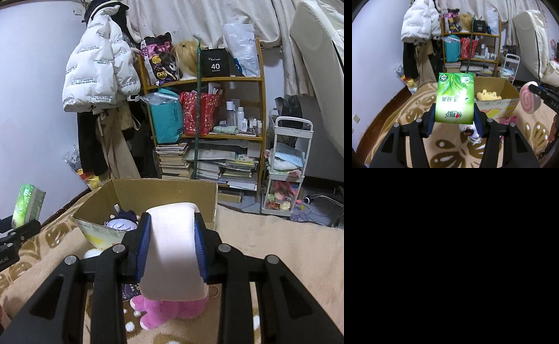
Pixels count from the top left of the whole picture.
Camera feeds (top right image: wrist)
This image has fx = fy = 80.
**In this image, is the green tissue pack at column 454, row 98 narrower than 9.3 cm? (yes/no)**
yes

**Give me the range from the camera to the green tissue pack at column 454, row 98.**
Roughly 10.2 cm.

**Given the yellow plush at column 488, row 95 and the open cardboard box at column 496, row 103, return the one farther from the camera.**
The yellow plush is farther.

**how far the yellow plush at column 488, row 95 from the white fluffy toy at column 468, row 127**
Best guess: 17.8 cm.

